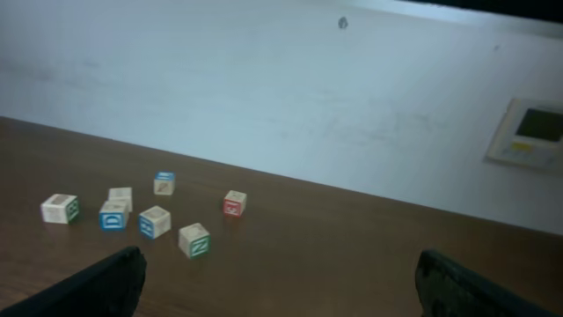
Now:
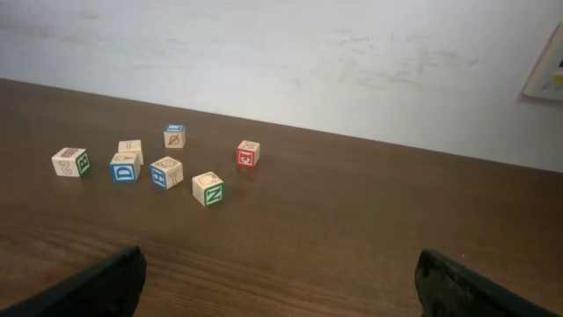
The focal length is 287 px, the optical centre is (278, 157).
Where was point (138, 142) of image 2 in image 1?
[128, 190]
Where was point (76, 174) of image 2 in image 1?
[65, 221]
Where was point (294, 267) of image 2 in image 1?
out of view
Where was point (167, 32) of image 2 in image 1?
[165, 83]
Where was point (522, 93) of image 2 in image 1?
[487, 156]
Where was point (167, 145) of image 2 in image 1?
[156, 192]
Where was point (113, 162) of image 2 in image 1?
[102, 211]
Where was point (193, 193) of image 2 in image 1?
[179, 244]
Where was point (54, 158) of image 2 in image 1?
[43, 205]
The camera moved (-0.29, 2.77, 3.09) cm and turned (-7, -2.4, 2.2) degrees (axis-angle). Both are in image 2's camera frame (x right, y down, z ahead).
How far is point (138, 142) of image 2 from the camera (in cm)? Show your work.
In image 1: (128, 190)
Lens distortion: small
Without the rotation = (128, 190) rotated by (7, 2.4, -2.2) degrees = (145, 160)
Parallax in y = 160 − 142 = 18 px
Pixels from centre = 160 − 157 = 3 px
Depth = (focal length × move down − pixels from centre × move ahead) / parallax = (287 × 2.77 − 3 × 3.09) / 18 = (794.99 − 9.27) / 18 = 785.72 / 18 = 43.7 cm
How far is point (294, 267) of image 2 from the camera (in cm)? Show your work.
In image 1: out of view, so can't triangulate
Estimated depth ≈ 30.2 cm
